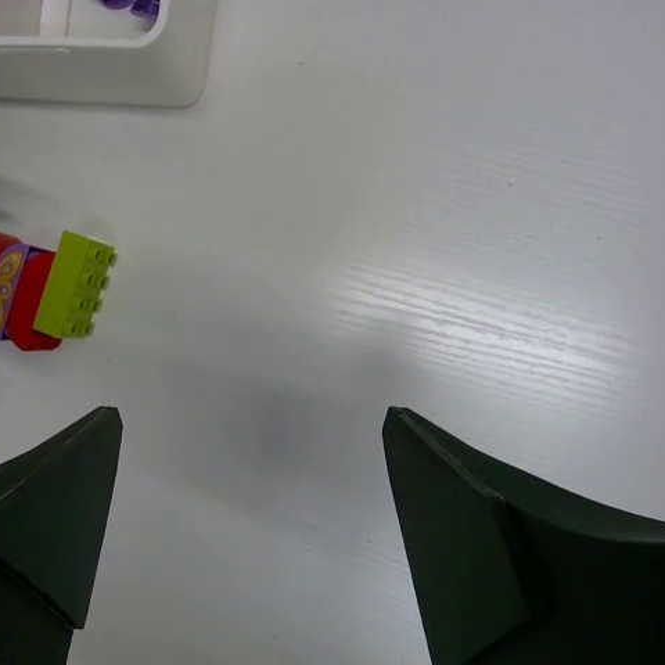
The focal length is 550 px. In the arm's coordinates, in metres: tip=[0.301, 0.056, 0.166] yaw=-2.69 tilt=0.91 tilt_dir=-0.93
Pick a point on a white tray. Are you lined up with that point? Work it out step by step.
White tray: pixel (15, 49)
Spot straight below the gripper: (325, 385)
Offset right in the picture ≈ -0.145 m
Offset up in the picture ≈ 0.174 m
Picture right, in the arm's axes = (cos(yaw), sin(yaw)) = (cos(-2.69), sin(-2.69)) = (-0.900, -0.436)
Picture up, in the arm's axes = (-sin(yaw), cos(yaw)) = (0.436, -0.900)
Move = offset right × picture right + offset up × picture up = -0.145 × (-0.900, -0.436) + 0.174 × (0.436, -0.900) = (0.206, -0.093) m
New position = tip + move = (0.301, 0.056) + (0.206, -0.093) = (0.507, -0.037) m
Length of the move = √(0.206² + (-0.093)²) = 0.226 m
Lined up (within 0.02 m)? 0.226 ≥ 0.02, so no
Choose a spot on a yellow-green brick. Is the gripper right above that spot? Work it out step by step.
Yellow-green brick: pixel (76, 280)
Spot straight below the gripper: (325, 385)
Offset right in the picture ≈ -0.145 m
Offset up in the picture ≈ 0.064 m
Picture right, in the arm's axes = (cos(yaw), sin(yaw)) = (cos(-2.69), sin(-2.69)) = (-0.900, -0.436)
Picture up, in the arm's axes = (-sin(yaw), cos(yaw)) = (0.436, -0.900)
Move = offset right × picture right + offset up × picture up = -0.145 × (-0.900, -0.436) + 0.064 × (0.436, -0.900) = (0.158, 0.006) m
New position = tip + move = (0.301, 0.056) + (0.158, 0.006) = (0.459, 0.062) m
Length of the move = √(0.158² + 0.006²) = 0.158 m
Lined up (within 0.02 m)? 0.158 ≥ 0.02, so no
